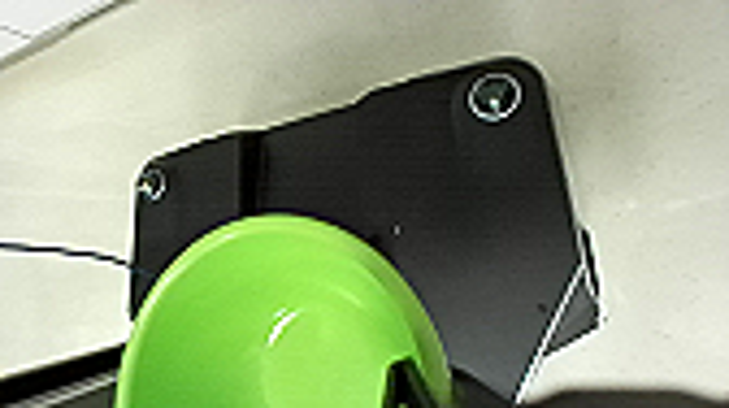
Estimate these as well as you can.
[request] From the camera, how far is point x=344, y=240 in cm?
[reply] roughly 15.7 centimetres
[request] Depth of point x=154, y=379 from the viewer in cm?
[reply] roughly 15.2 centimetres
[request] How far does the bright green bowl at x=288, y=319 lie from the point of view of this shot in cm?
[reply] roughly 17.6 centimetres
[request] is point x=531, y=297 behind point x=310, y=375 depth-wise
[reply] yes
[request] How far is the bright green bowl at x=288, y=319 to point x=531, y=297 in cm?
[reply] roughly 30.6 centimetres
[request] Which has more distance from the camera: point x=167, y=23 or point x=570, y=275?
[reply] point x=167, y=23
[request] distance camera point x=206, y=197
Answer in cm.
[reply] roughly 60.9 centimetres
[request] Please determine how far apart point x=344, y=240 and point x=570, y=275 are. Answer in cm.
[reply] roughly 31.8 centimetres
